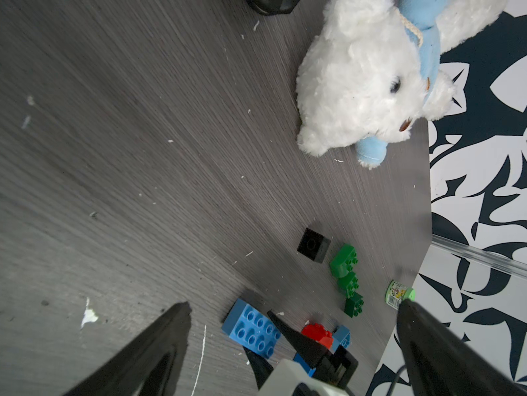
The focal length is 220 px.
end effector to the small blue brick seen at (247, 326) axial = 0.084 meters
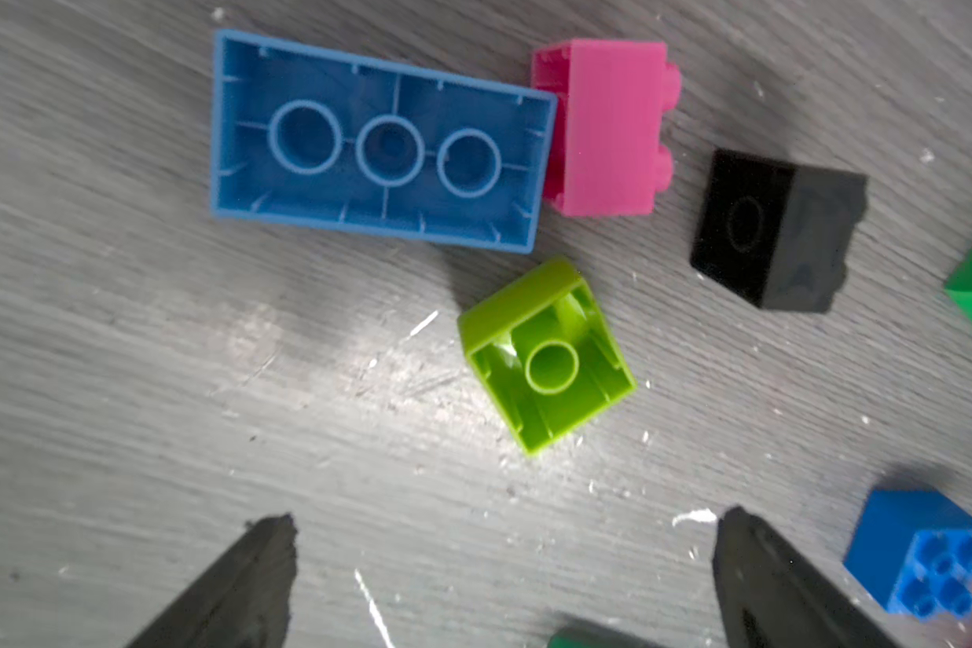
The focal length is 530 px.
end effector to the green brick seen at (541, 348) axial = 0.038 meters
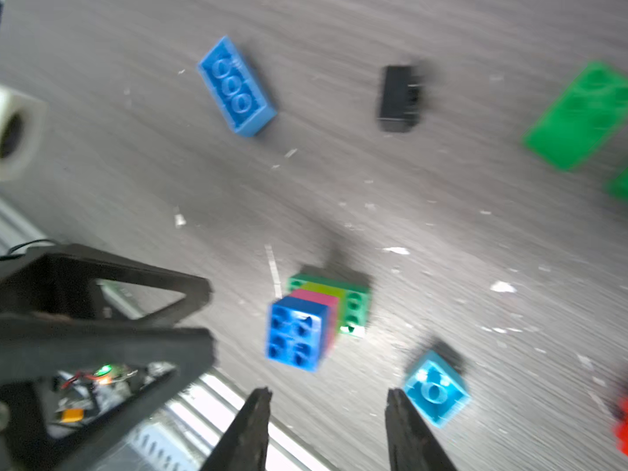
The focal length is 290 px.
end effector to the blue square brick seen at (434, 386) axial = 0.077 meters
